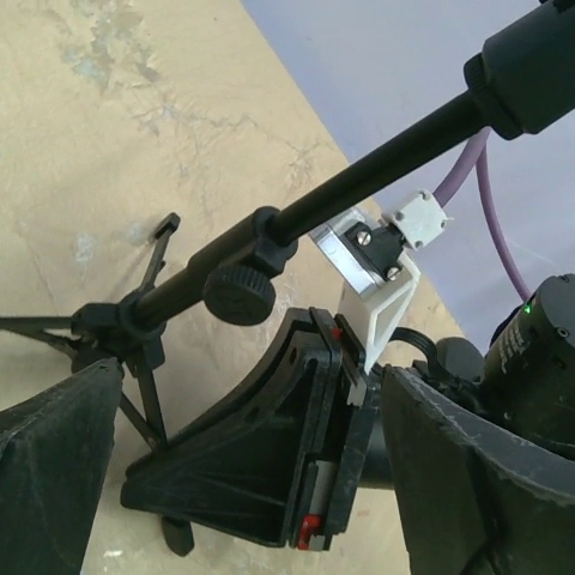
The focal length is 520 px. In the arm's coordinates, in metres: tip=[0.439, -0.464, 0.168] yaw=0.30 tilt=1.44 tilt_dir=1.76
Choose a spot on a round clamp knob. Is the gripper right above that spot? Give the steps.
Round clamp knob: at (237, 288)
Going straight down, the gripper lands at: (60, 468)
Gap right in the image: about -0.011 m, after correcting for the viewing angle (in raw pixels, the point is right of the landing spot)
Gap up in the image: about 0.023 m
Image right, in the arm's axes = (cos(yaw), sin(yaw)) = (cos(0.30), sin(0.30)) = (0.955, 0.296)
Image up, in the arm's axes = (-sin(yaw), cos(yaw)) = (-0.296, 0.955)
Move = gap right * image right + gap up * image up = -0.011 * (0.955, 0.296) + 0.023 * (-0.296, 0.955) = (-0.017, 0.019) m
Goal = tip + move = (0.439, -0.464) + (-0.017, 0.019) = (0.422, -0.445) m
Distance to move = sqrt((-0.017)^2 + 0.019^2) = 0.025 m
Lined up (within 0.02 m)? 0.025 >= 0.02, so no
